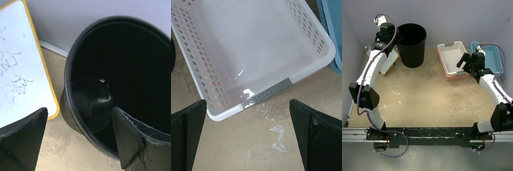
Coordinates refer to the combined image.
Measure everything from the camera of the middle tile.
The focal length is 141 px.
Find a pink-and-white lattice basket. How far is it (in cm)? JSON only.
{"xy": [250, 45], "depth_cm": 29.7}
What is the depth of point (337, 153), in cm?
7.0
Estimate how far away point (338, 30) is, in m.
0.240
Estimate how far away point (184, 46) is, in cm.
26.2
